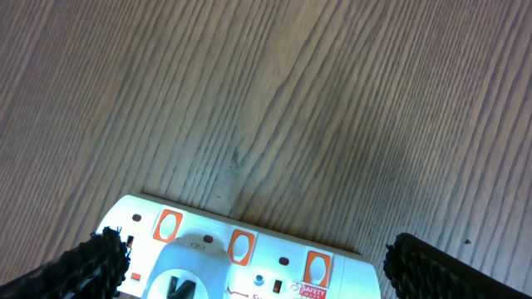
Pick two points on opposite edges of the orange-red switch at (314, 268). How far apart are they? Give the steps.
Actual size ≈ 1.5 cm
Opposite edges: (306, 267), (328, 270)
Size in pixels = √((328 − 306)² + (270 − 267)²) = 22 px
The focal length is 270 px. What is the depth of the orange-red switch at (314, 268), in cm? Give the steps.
Distance from the camera = focal length × actual size / size in pixels = 270 × 1.5 / 22 = 18.4 cm
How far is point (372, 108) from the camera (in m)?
0.214
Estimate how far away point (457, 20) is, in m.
0.215
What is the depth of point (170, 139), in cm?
22.4
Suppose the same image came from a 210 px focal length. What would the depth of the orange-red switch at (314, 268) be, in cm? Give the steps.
Distance from the camera = focal length × actual size / size in pixels = 210 × 1.5 / 22 = 14.3 cm
